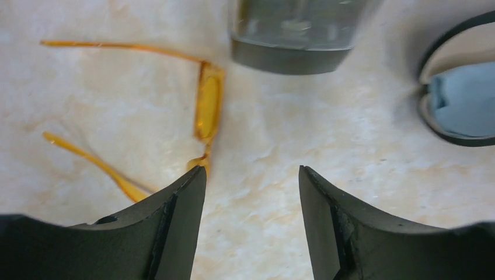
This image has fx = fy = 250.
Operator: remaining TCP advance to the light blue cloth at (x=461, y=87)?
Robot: 7.8 cm.
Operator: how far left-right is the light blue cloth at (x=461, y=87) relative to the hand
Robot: 16.6 cm to the right.
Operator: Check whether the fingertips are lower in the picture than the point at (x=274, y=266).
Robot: No.
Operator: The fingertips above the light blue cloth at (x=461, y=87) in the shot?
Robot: No.
